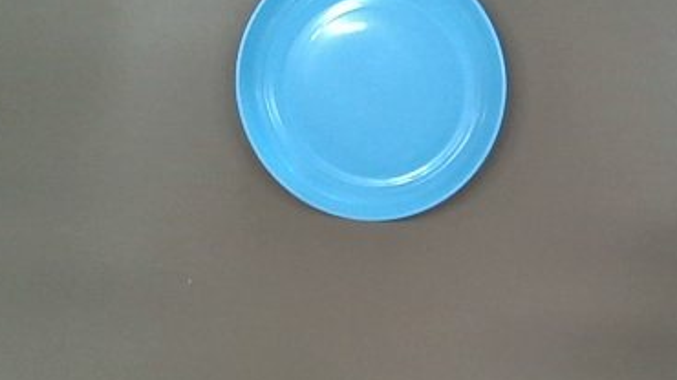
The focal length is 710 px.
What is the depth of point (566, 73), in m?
0.53
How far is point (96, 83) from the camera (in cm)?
54.7
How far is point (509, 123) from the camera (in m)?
0.54
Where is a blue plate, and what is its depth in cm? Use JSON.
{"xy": [372, 77], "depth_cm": 53.3}
